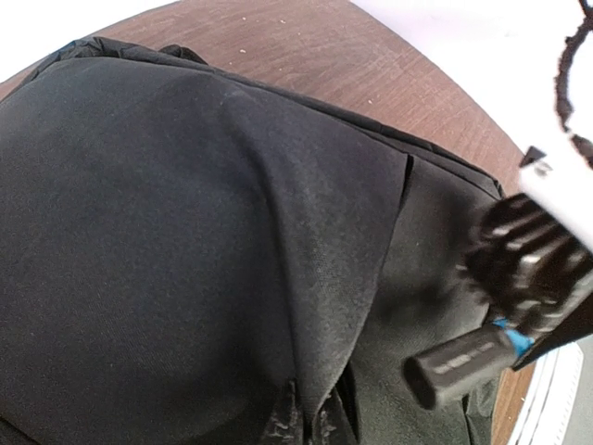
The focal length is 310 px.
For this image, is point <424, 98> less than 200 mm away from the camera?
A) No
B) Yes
A)
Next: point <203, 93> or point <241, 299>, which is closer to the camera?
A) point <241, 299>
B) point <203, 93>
A)
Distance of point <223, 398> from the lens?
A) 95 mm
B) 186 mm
A)
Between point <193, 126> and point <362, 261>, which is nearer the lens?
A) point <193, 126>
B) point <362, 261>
B)
